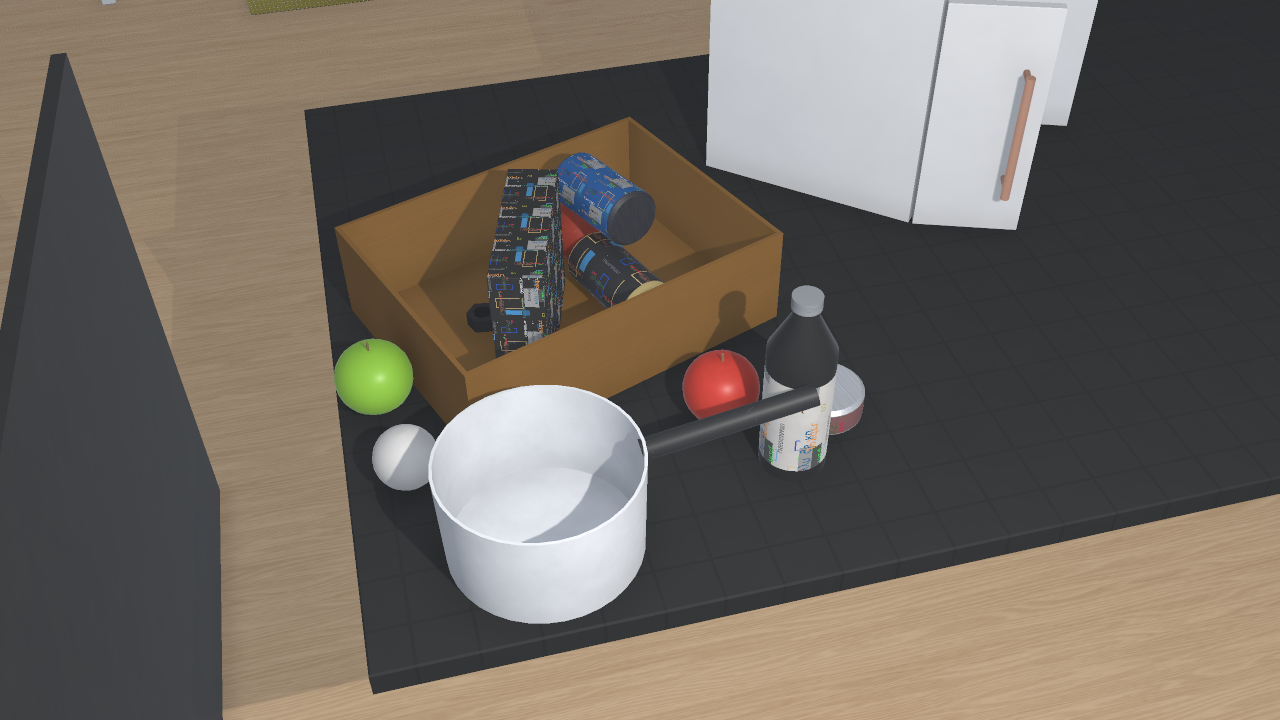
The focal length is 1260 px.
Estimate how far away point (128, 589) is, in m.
1.51
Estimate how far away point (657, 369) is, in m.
1.39
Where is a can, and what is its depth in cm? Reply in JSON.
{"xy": [609, 270], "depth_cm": 143.3}
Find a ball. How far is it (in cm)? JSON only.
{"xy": [403, 456], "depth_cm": 122.9}
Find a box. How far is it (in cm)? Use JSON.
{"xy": [527, 261], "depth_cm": 128.3}
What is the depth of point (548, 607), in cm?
113.5
